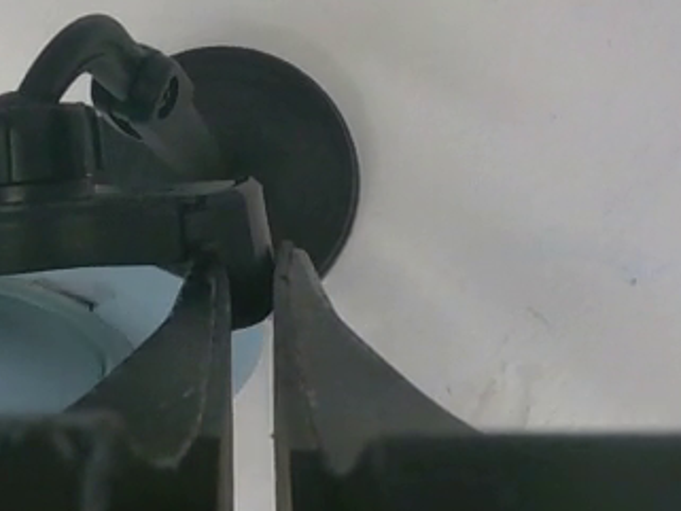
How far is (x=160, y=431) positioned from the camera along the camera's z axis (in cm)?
7.5

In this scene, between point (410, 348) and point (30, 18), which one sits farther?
point (30, 18)

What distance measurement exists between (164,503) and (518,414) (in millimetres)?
289

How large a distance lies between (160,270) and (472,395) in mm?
210

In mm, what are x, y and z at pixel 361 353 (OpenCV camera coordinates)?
(2, 11, 99)

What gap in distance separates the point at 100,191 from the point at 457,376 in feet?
0.697

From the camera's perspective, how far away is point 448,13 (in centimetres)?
34.1

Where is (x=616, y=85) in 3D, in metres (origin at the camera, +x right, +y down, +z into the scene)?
(0.108, -0.067, 0.331)

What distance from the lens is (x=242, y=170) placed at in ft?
1.069

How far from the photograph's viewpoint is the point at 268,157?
32.7 centimetres

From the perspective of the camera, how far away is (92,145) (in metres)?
0.136

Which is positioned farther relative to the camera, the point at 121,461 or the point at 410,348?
the point at 410,348

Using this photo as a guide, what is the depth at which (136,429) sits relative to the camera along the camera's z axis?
75 millimetres

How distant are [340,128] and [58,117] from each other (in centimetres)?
20.5

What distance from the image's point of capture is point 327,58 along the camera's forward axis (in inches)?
13.53

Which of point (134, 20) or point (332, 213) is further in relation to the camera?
point (134, 20)

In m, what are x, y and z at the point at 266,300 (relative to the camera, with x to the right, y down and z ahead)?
(-0.012, 0.007, 0.136)

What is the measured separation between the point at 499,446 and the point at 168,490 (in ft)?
0.060

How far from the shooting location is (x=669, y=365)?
31.8 cm

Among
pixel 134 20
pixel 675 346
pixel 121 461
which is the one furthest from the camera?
pixel 134 20

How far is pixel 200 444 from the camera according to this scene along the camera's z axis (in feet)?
0.231

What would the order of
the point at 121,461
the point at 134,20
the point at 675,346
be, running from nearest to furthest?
the point at 121,461 < the point at 675,346 < the point at 134,20
